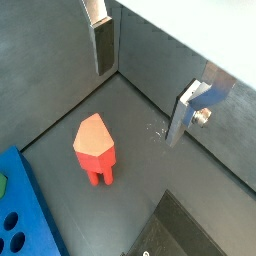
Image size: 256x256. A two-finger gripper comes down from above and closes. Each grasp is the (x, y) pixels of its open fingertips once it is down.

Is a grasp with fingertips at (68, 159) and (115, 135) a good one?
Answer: Yes

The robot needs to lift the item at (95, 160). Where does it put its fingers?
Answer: [[71, 162], [116, 142]]

